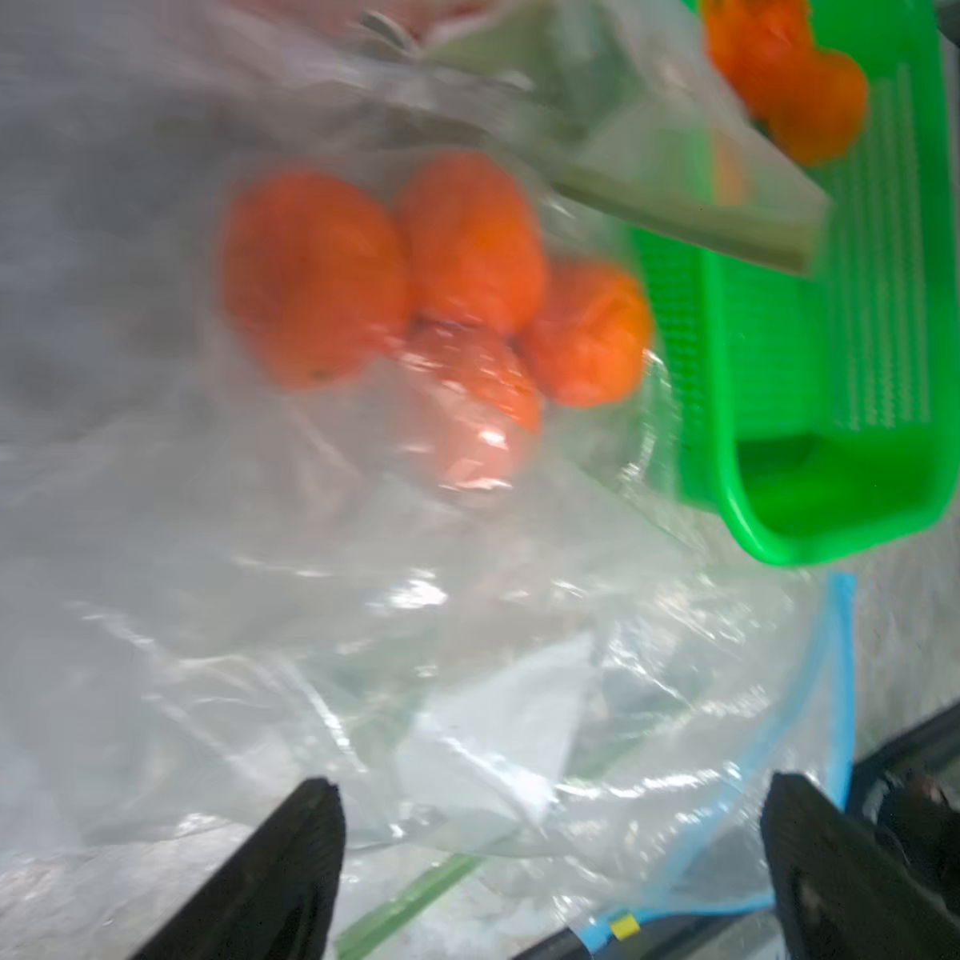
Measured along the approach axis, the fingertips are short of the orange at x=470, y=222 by 18 centimetres.
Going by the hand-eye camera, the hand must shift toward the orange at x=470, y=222 up.
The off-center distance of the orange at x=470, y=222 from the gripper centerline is 3 centimetres left.
